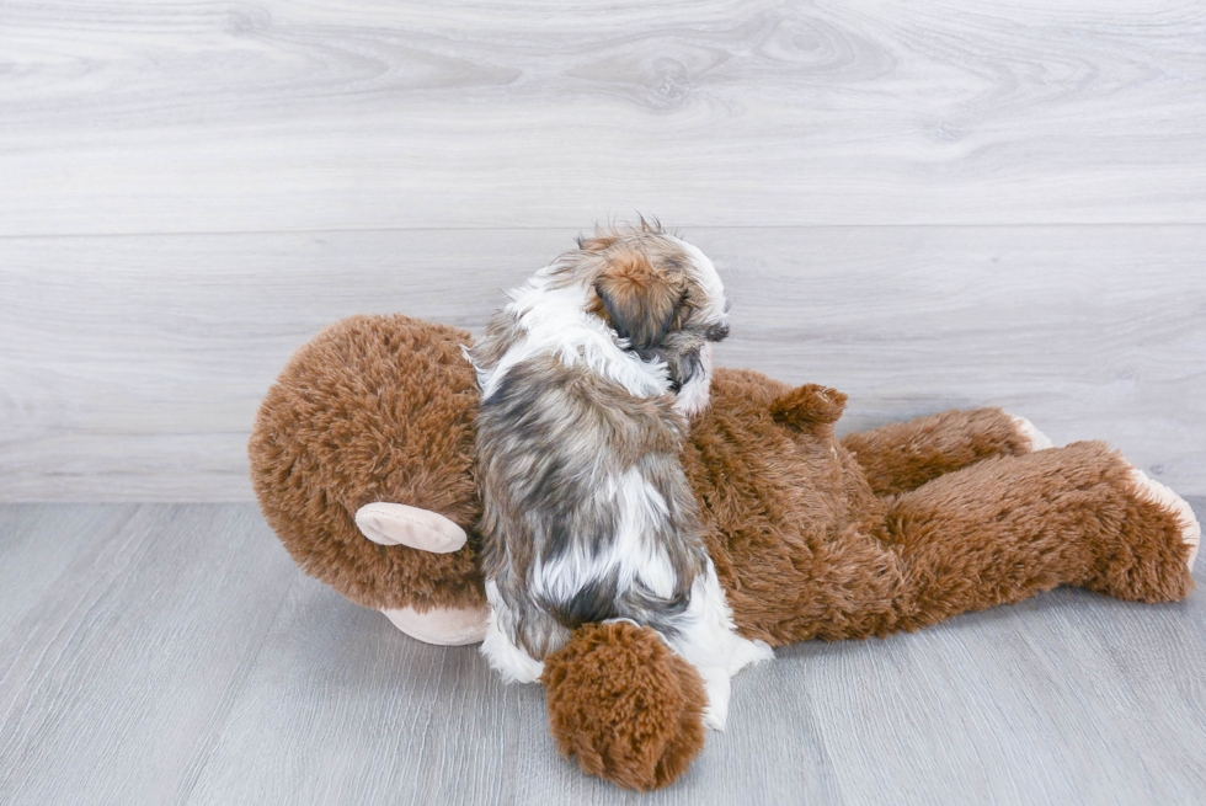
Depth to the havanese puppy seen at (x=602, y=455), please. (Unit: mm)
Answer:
536
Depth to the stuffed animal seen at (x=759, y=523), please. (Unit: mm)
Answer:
599
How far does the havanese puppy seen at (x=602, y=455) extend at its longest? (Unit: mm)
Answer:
256
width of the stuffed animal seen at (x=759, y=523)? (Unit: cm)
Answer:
22.0
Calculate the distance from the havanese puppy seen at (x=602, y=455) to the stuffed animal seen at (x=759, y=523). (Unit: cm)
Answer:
11.4
